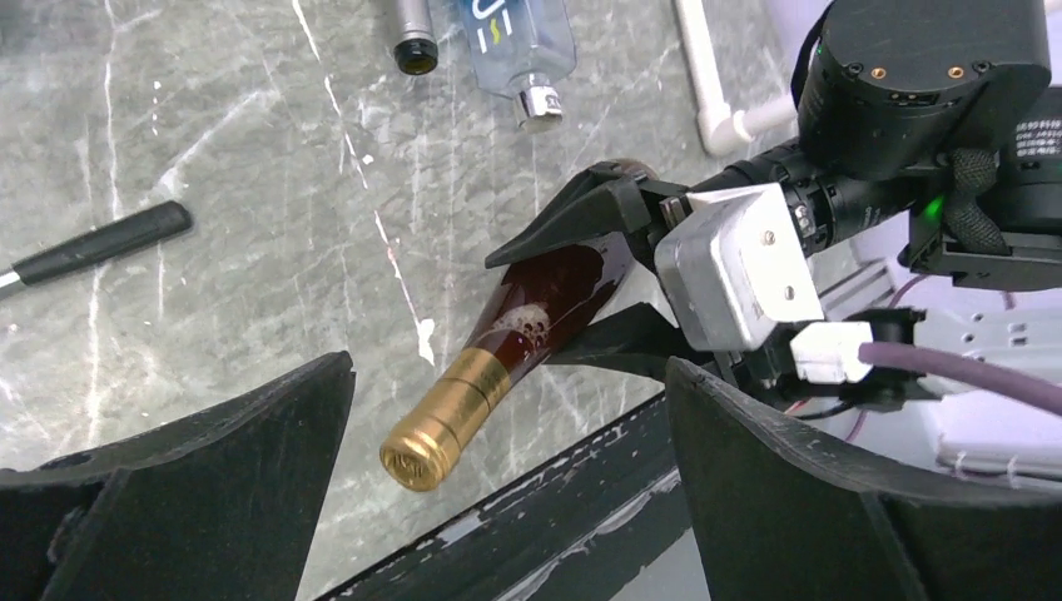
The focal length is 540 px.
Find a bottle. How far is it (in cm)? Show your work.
Pixel: (517, 30)
Opposite edges: (474, 72), (574, 46)
Apparent span = √((574 − 474)² + (72 − 46)²) = 103 px
Actual span ≈ 7.5 cm
Depth = focal length × actual span ÷ apparent span = 540 × 7.5 ÷ 103 = 39.3 cm
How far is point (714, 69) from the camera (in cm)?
56.6
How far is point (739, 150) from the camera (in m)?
0.60
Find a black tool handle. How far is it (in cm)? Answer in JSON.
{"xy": [160, 222], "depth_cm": 30.1}
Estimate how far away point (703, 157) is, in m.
0.57
